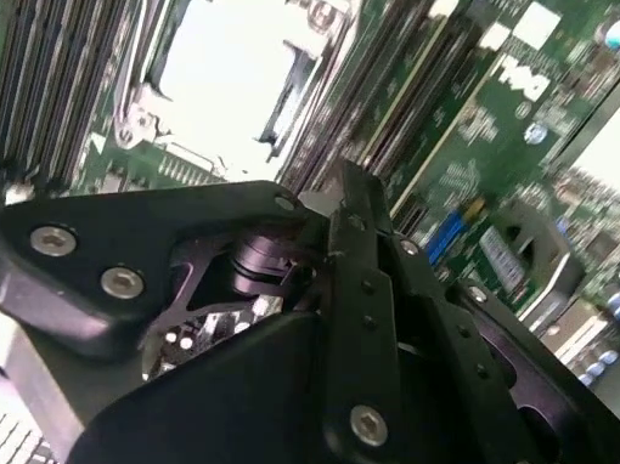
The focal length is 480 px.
1. Tell which is farther away: the silver processor socket seen at x=238, y=49 or the spot at x=103, y=191. Use a full sentence.
Measured from the camera, the farther of the silver processor socket seen at x=238, y=49 and the spot at x=103, y=191 is the spot at x=103, y=191.
2. The spot at x=304, y=101 is further than the spot at x=454, y=375 by how much? Use a full sentence.
In this image, the spot at x=304, y=101 is behind the spot at x=454, y=375 by roughly 4.1 inches.
3. In this picture, how far from the camera is the spot at x=478, y=247? Use a full sentence.
The z-distance from the camera to the spot at x=478, y=247 is 7.3 inches.
4. Which is closer: the spot at x=279, y=335, the spot at x=592, y=211? Use a full sentence.
Between the spot at x=279, y=335 and the spot at x=592, y=211, the lens is nearest to the spot at x=279, y=335.
5. Camera-to-spot at x=564, y=18 range? Use a full sentence.
Measured from the camera, the spot at x=564, y=18 is 6.7 inches away.
6. How far are the spot at x=592, y=211 and the silver processor socket seen at x=238, y=49 from each other? Use a full sentence.
The actual distance between the spot at x=592, y=211 and the silver processor socket seen at x=238, y=49 is close to 6.5 inches.
